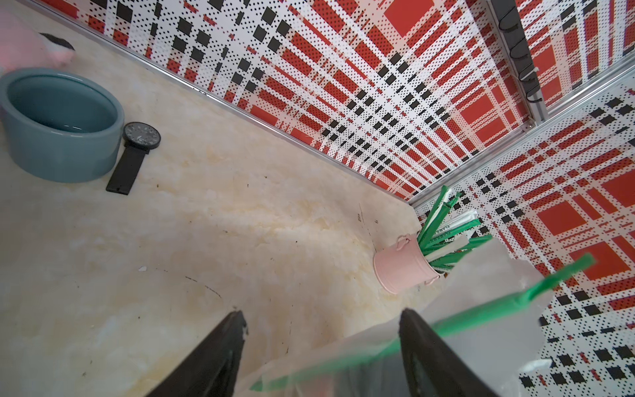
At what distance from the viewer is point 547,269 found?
0.590 meters

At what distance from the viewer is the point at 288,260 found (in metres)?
0.360

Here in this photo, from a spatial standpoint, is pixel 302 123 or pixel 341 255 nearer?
pixel 341 255

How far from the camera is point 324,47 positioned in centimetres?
45.8

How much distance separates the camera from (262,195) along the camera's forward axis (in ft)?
1.303

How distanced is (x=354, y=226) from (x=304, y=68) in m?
0.353

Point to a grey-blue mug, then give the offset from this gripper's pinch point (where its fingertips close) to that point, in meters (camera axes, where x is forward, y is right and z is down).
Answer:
(62, 123), offset (0.136, -0.270, -0.122)

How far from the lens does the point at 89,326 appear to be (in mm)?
190

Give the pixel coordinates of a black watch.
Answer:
(137, 152)

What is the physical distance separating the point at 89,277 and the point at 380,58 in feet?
1.873

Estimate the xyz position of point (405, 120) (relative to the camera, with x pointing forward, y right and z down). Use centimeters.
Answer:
(63.3, 24.2, -20.1)

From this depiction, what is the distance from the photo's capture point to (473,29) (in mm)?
466

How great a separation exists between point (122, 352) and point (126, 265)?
0.244 feet

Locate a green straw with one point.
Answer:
(481, 309)

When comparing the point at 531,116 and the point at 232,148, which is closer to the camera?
the point at 232,148

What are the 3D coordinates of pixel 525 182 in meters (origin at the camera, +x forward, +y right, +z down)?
(0.674, 0.620, -0.039)

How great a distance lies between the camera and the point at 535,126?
0.665m

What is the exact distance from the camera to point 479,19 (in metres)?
0.451

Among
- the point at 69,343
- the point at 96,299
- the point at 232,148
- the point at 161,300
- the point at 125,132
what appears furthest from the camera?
the point at 232,148

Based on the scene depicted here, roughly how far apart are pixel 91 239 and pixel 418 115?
0.691 metres
